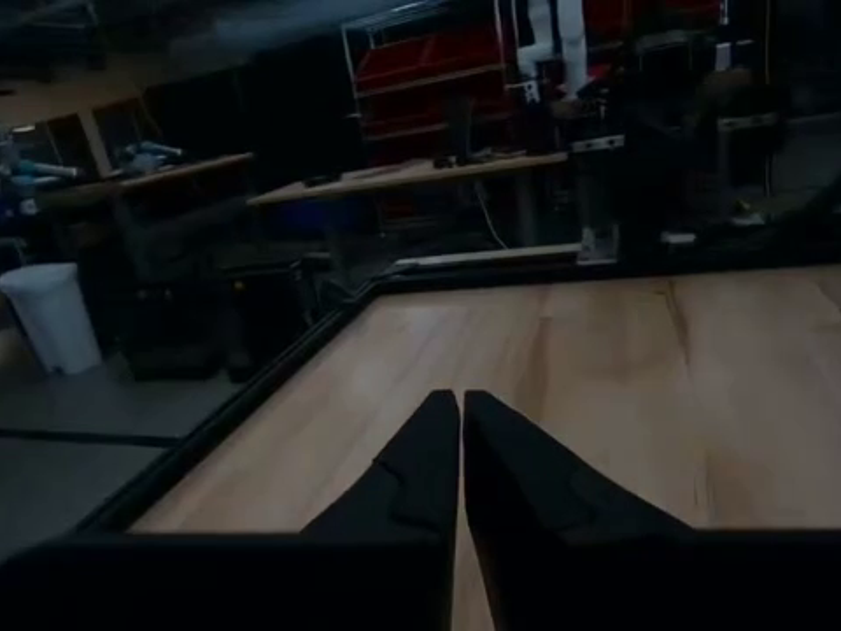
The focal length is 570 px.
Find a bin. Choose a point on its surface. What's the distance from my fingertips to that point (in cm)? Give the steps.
Where the fingertips would meet: at (469, 419), depth ≈ 11.0 cm
Bin: at (37, 286), depth ≈ 309.5 cm
Ahead = object depth − fingertip depth = 309.5 − 11.0 = 298.5 cm
Right of the fingertips ≈ -210.0 cm
Down from the fingertips ≈ -20.7 cm
Straight-line distance = √(ahead² + right² + down²) = √(298.5² + (-210.0)² + (-20.7)²) = 365.6 cm
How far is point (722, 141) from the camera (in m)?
0.50
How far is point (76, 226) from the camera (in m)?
3.54
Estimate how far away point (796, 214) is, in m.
0.66
